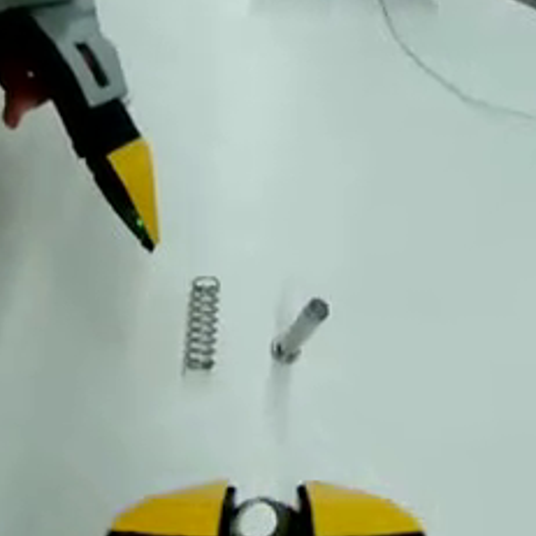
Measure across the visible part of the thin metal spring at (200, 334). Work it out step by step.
True span ≈ 5.3 cm
Endpoints: (199, 370), (204, 277)
Span in pixels = √((204 − 199)² + (370 − 277)²) = 93 px
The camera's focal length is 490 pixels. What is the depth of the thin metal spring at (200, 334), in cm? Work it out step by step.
Depth = focal length × true span / span in pixels = 490 × 5.3 / 93 = 27.9 cm
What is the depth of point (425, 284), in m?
0.33
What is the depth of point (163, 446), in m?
0.23
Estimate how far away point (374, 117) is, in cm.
40.7
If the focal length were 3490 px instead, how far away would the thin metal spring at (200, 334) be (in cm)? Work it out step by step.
Depth = focal length × true span / span in pixels = 3490 × 5.3 / 93 = 198.9 cm
